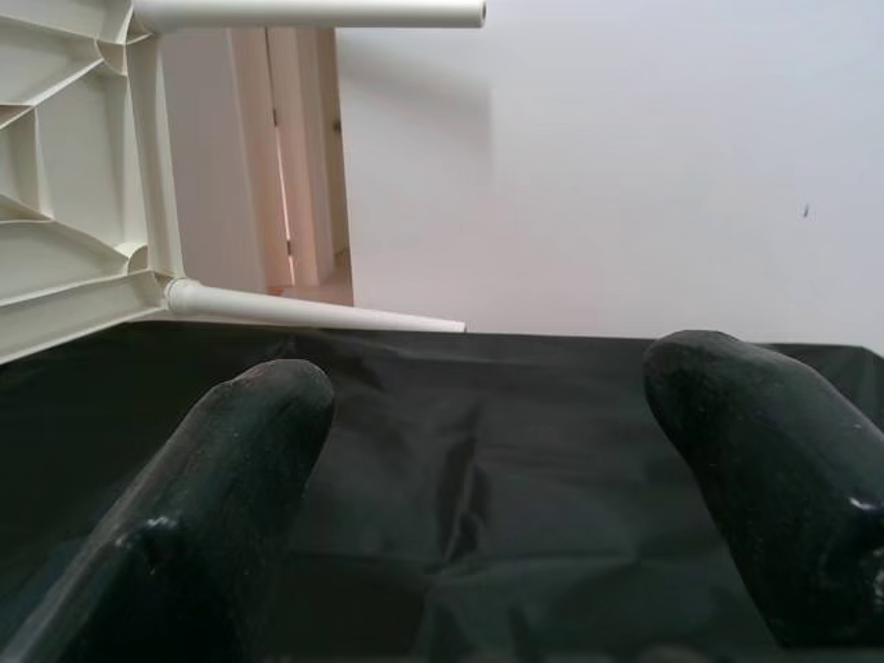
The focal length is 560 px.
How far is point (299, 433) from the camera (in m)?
0.085
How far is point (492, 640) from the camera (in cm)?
26.0
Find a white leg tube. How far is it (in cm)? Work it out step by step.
Location: (188, 297)
Endpoints: (166, 295), (464, 327)
Apparent size = √((464 - 166)² + (327 - 295)²) = 300 px
Real size ≈ 36.8 cm
Distance = focal length × real size / apparent size = 560 × 36.8 / 300 = 68.7 cm
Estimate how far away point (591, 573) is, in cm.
30.7
